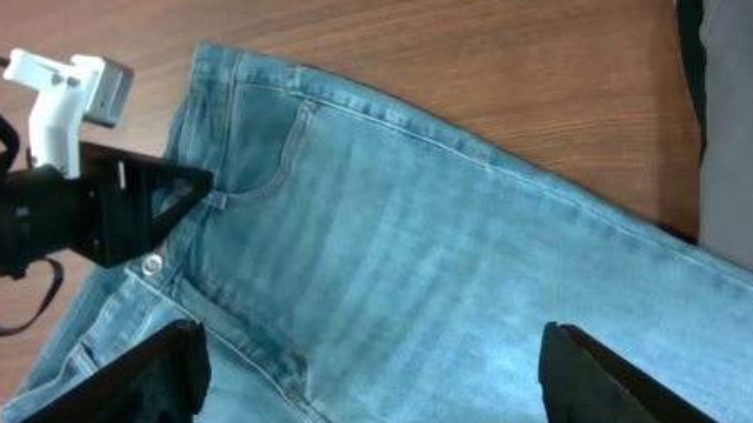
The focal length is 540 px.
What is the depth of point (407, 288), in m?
0.378
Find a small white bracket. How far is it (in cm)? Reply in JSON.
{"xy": [64, 104], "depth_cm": 32.0}
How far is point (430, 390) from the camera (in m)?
0.361
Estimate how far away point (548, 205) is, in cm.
36.0
